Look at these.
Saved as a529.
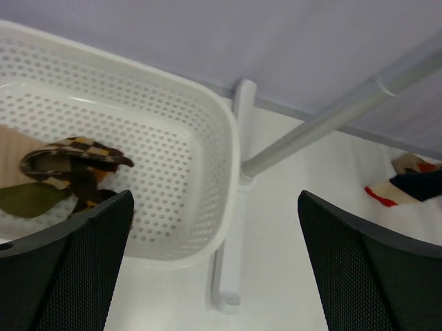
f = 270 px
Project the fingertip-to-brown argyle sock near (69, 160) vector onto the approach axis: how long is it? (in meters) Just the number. 0.127
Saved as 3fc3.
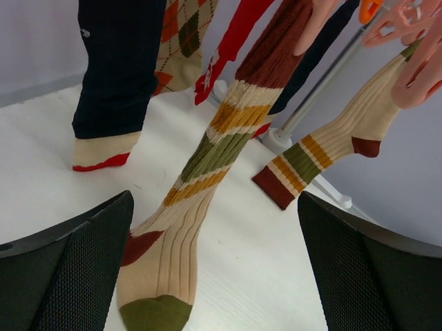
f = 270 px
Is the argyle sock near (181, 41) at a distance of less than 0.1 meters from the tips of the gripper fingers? No.
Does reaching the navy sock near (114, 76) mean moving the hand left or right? left
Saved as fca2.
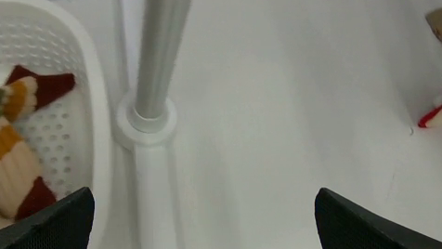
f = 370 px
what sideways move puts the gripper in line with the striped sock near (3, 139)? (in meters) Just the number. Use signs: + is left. 0.155
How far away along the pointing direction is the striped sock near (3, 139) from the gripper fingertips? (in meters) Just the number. 0.105
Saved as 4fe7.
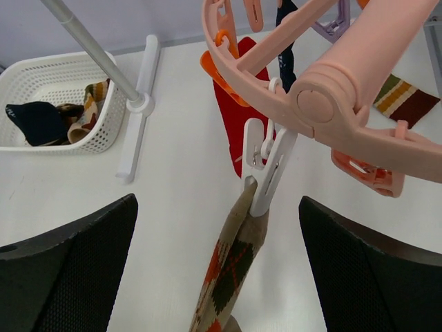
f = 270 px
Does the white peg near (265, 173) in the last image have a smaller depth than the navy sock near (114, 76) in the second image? Yes.
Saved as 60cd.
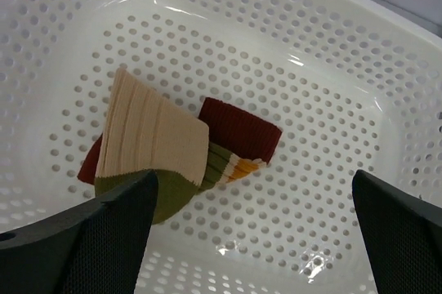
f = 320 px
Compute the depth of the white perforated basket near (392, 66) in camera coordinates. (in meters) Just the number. 0.269
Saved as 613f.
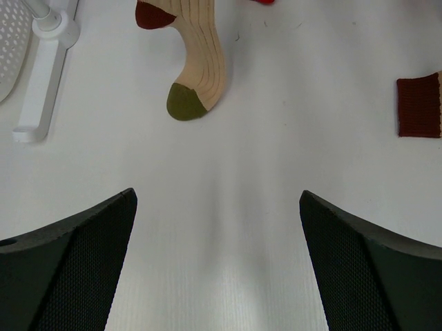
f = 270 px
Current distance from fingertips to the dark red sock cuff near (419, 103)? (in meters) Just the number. 0.282
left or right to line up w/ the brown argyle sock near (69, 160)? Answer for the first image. left
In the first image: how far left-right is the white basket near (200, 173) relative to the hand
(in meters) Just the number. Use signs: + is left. 0.026
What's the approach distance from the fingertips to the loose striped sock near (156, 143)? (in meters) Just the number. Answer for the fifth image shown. 0.067
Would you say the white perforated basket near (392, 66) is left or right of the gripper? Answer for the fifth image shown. right
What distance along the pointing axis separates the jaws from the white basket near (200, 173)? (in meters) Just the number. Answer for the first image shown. 0.169
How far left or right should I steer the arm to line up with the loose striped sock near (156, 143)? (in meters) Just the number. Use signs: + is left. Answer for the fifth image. 0.073
